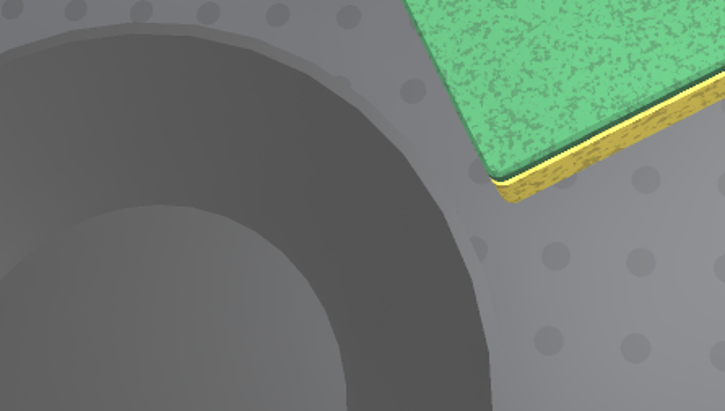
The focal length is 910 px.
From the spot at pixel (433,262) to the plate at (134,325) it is 8.1 cm.
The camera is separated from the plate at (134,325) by 23.3 cm.
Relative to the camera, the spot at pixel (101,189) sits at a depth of 24.1 cm.
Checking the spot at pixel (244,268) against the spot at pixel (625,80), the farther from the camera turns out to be the spot at pixel (244,268).
